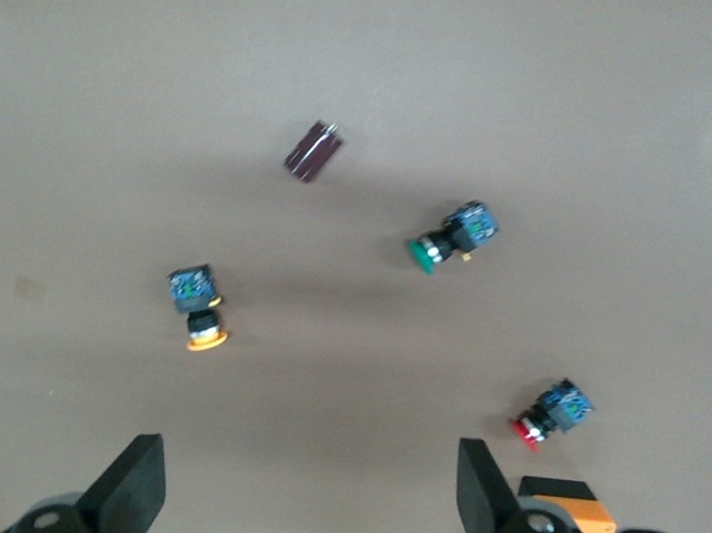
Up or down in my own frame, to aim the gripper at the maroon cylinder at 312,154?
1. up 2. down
1
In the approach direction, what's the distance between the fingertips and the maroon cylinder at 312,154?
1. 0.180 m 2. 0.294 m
2
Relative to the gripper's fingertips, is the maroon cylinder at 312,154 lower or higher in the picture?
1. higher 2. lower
1
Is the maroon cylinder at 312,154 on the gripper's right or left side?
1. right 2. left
2
